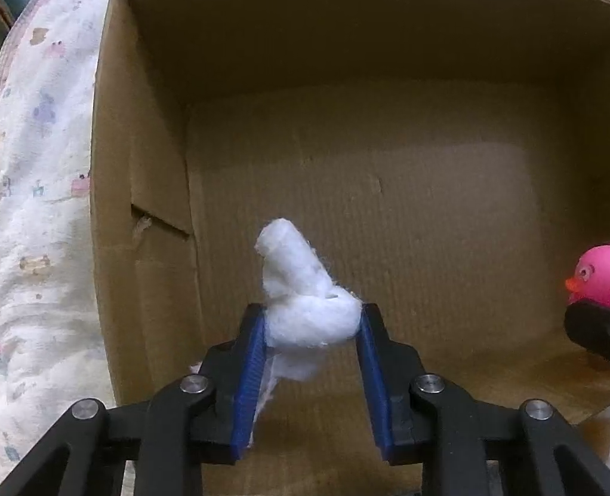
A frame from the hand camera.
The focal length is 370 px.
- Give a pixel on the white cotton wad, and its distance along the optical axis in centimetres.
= (302, 289), 10.9cm
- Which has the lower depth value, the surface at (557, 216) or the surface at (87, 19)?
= surface at (557, 216)
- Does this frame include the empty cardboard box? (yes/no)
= yes
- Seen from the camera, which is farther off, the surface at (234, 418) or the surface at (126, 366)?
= surface at (126, 366)
